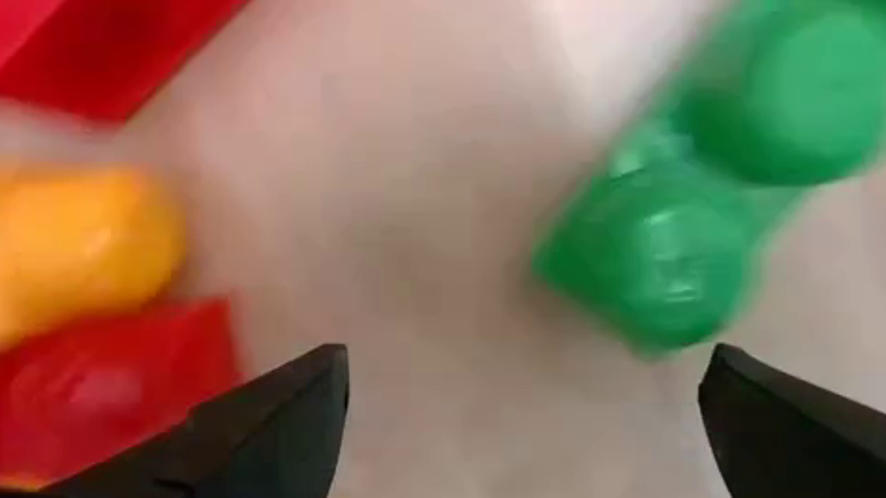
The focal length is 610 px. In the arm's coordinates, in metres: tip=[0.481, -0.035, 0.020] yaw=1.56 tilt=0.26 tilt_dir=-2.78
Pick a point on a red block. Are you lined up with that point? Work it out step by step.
Red block: at (68, 12)
Going straight down, the gripper lands at: (532, 333)
Error right in the image ~ -0.075 m
Error up in the image ~ 0.060 m
Image right, in the arm's axes = (cos(yaw), sin(yaw)) = (cos(1.56), sin(1.56)) = (0.011, 1.000)
Image up, in the arm's axes = (-sin(yaw), cos(yaw)) = (-1.000, 0.011)
Move = error right * image right + error up * image up = -0.075 * (0.011, 1.000) + 0.060 * (-1.000, 0.011) = (-0.061, -0.074) m
New position = tip + move = (0.481, -0.035) + (-0.061, -0.074) = (0.420, -0.109) m
Distance to move = sqrt((-0.061)**2 + (-0.074)**2) = 0.096 m
Lined up (within 0.02 m)? 0.096 >= 0.02, so no
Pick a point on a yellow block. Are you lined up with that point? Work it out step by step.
Yellow block: at (17, 249)
Going straight down, the gripper lands at: (532, 333)
Error right in the image ~ -0.091 m
Error up in the image ~ 0.021 m
Image right, in the arm's axes = (cos(yaw), sin(yaw)) = (cos(1.56), sin(1.56)) = (0.011, 1.000)
Image up, in the arm's axes = (-sin(yaw), cos(yaw)) = (-1.000, 0.011)
Move = error right * image right + error up * image up = -0.091 * (0.011, 1.000) + 0.021 * (-1.000, 0.011) = (-0.022, -0.091) m
New position = tip + move = (0.481, -0.035) + (-0.022, -0.091) = (0.459, -0.126) m
Distance to move = sqrt((-0.022)**2 + (-0.091)**2) = 0.094 m
Lined up (within 0.02 m)? 0.094 >= 0.02, so no
